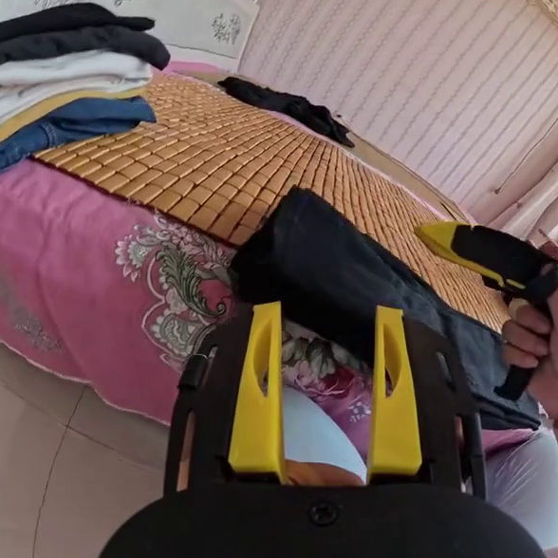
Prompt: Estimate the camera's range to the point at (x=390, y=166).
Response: 69.4 inches

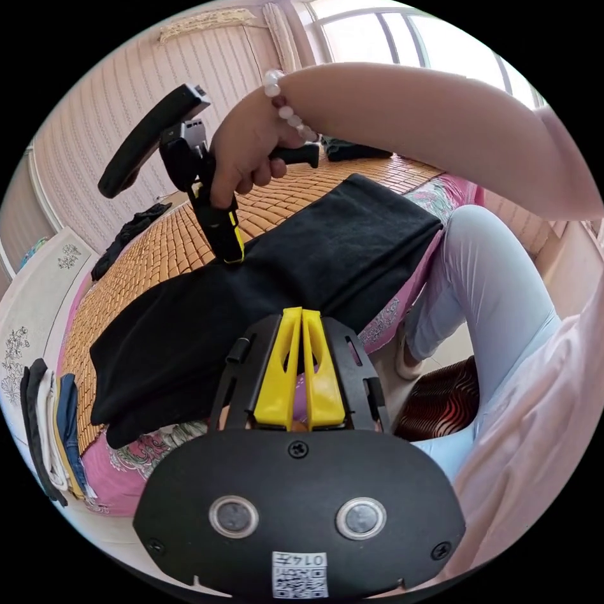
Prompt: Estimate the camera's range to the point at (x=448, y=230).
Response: 14.7 inches

